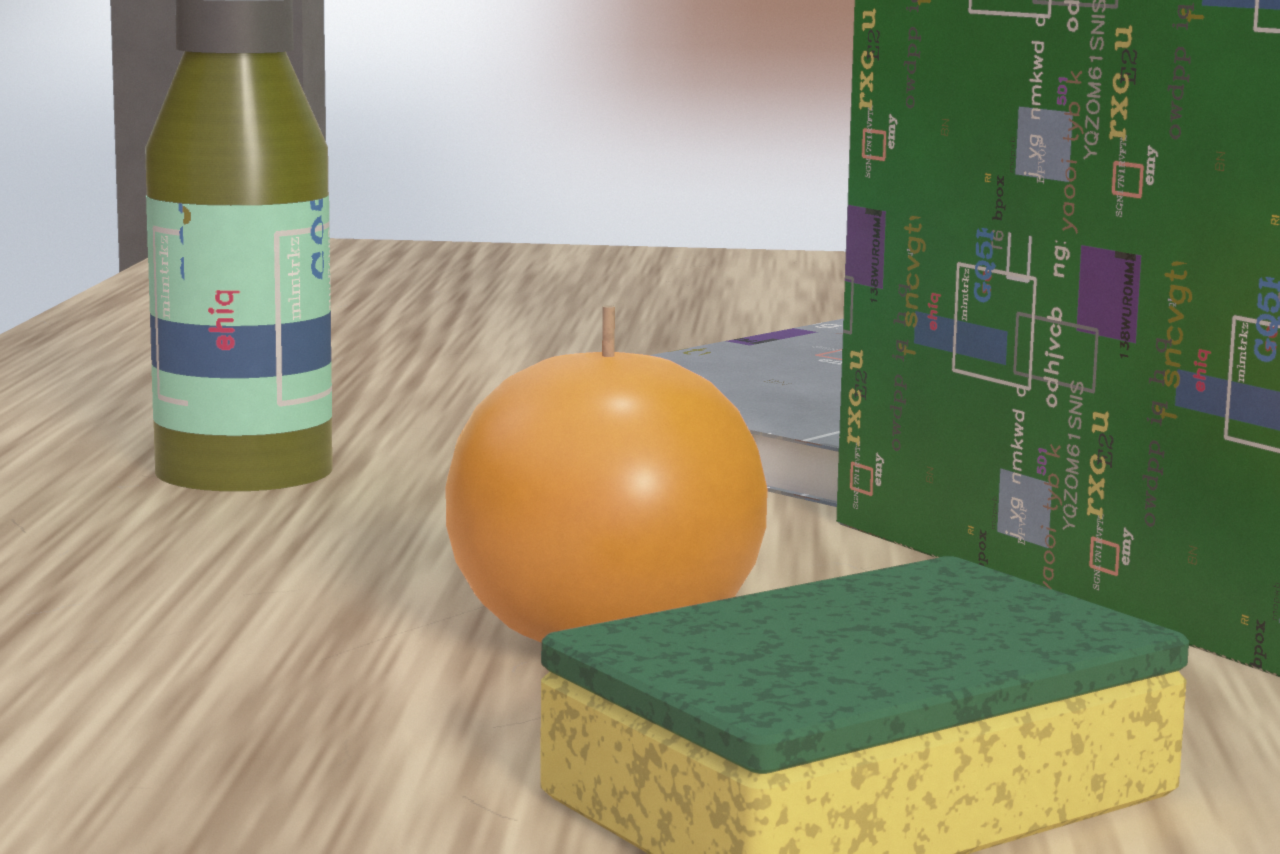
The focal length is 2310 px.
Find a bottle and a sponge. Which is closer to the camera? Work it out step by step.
Bottle: at (239, 258), depth ≈ 58.8 cm
Sponge: at (862, 716), depth ≈ 35.4 cm
Compare the depths: 35.4 < 58.8
Closer to the camera: sponge
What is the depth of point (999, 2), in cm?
50.9
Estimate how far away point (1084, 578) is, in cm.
50.7
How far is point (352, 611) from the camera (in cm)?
50.0
